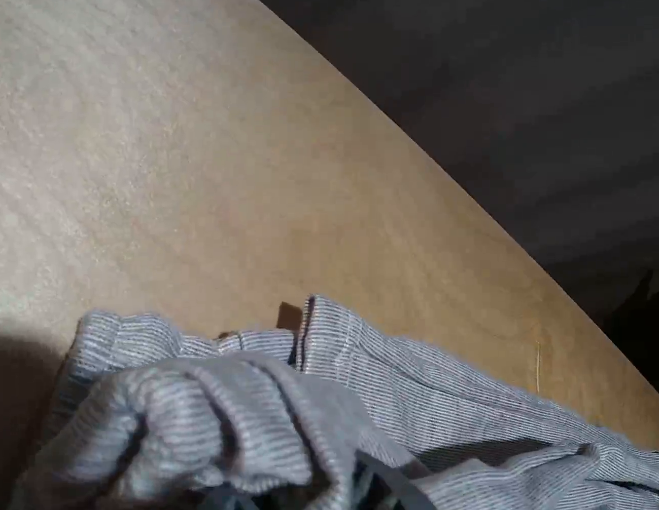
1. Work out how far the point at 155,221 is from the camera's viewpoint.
approx. 6.6 inches
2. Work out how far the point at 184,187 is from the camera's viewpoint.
approx. 7.1 inches
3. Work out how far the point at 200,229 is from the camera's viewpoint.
approx. 7.1 inches
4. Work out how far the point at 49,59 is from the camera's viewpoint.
approx. 6.2 inches
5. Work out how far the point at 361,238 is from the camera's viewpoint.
approx. 9.3 inches
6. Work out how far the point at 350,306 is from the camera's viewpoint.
approx. 8.6 inches
